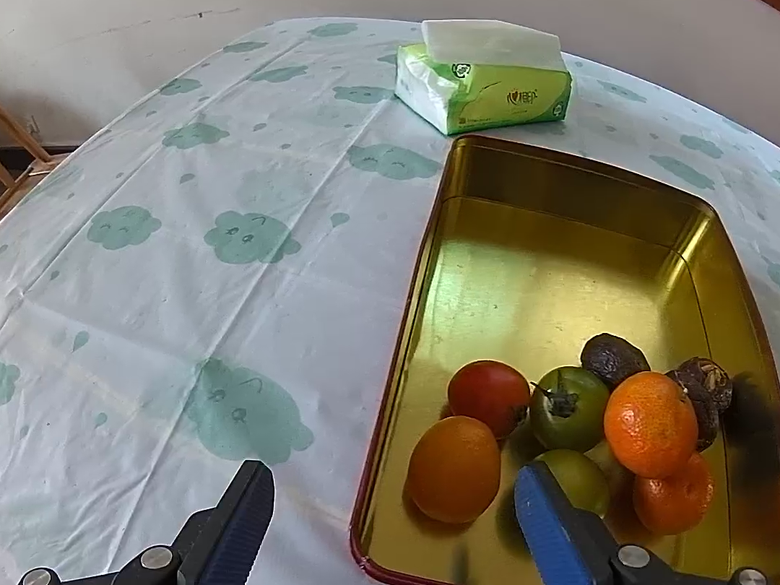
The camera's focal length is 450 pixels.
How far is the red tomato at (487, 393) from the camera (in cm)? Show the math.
True size ≈ 3.2 cm
Opposite edges: (454, 375), (524, 413)
Apparent size = √((524 − 454)² + (413 − 375)²) = 80 px
Depth = focal length × true size ÷ apparent size = 450 × 3.2 ÷ 80 = 18.0 cm
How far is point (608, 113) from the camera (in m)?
0.383
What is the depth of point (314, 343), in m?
0.214
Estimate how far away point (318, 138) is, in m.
0.321
